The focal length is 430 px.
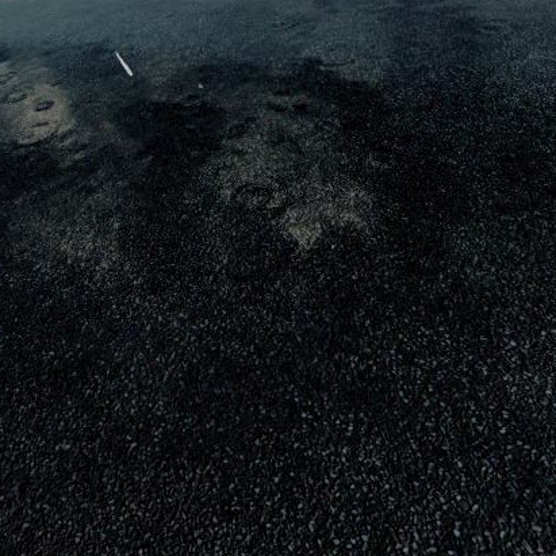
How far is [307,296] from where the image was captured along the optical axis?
1484mm

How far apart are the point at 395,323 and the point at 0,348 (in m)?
1.33

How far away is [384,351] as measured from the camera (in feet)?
4.38

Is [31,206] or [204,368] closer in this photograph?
[204,368]

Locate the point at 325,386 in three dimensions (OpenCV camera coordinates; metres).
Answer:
(0.13, 0.30, 1.29)

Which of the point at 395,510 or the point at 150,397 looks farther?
the point at 150,397

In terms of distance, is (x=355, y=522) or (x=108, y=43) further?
(x=108, y=43)

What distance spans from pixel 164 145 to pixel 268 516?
173cm

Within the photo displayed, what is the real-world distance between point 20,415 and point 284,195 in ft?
3.94

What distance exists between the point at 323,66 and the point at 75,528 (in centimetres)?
244

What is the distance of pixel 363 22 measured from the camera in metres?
2.81

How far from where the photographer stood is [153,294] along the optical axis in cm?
157

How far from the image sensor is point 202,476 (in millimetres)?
1189

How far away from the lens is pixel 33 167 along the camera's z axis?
2192 millimetres

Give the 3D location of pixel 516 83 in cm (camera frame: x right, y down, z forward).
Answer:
(121, -99, 211)

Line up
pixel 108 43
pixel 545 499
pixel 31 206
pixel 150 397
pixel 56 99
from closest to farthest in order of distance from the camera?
pixel 545 499 < pixel 150 397 < pixel 31 206 < pixel 56 99 < pixel 108 43

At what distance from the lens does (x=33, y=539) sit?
1.15 meters

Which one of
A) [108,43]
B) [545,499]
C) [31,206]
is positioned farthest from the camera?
[108,43]

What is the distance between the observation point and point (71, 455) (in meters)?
1.26

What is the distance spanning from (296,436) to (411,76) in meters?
1.98

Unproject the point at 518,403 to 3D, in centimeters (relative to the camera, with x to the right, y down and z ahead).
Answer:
(62, 31, 120)

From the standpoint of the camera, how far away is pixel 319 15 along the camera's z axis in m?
2.98

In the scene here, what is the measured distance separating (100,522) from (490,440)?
38.8 inches
